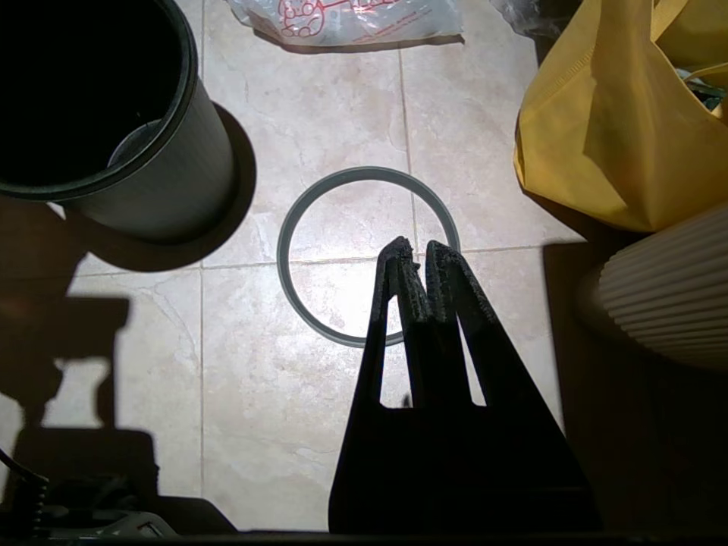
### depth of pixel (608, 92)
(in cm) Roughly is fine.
53 centimetres

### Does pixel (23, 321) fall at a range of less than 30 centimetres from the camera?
No

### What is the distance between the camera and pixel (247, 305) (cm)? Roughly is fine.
68 centimetres

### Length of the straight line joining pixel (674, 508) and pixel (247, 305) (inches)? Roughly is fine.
25 inches

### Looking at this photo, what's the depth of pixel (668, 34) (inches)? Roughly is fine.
20 inches

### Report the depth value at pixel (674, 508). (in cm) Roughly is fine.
62 centimetres

